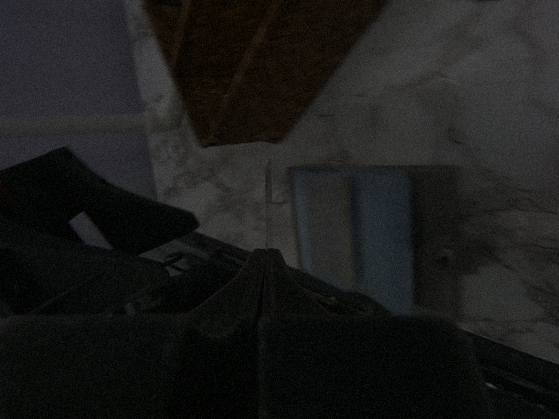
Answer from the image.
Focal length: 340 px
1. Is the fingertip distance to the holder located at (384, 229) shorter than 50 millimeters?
no
